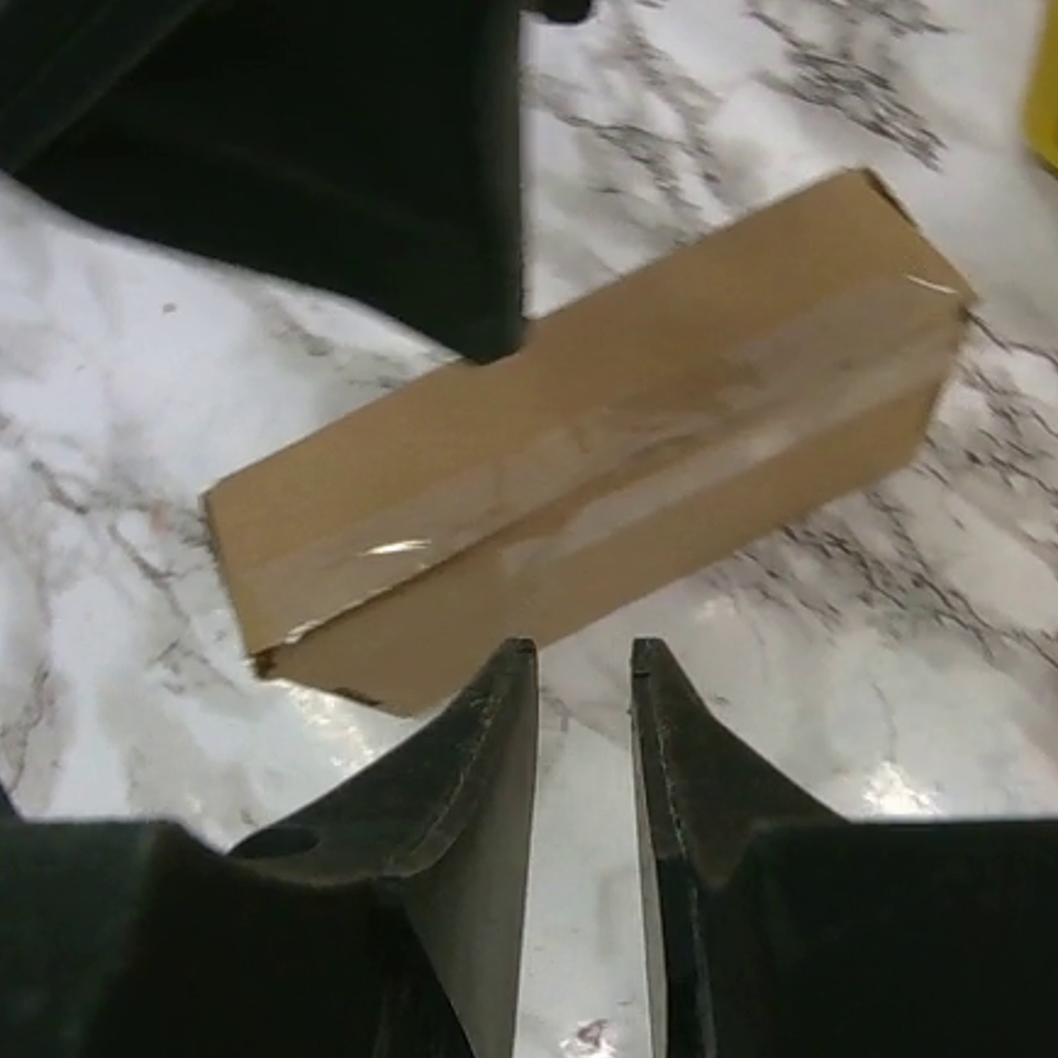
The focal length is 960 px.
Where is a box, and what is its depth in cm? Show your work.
Position in the image: (749, 379)
Edges: (244, 635), (953, 272)
Span in pixels = √((953 − 244)² + (635 − 272)²) = 797 px
Physical span ≈ 17.7 cm
Distance = focal length × physical span ÷ span in pixels = 960 × 17.7 ÷ 797 = 21.3 cm
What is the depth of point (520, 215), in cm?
13.0
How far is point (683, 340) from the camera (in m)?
0.221
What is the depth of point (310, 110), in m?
0.112
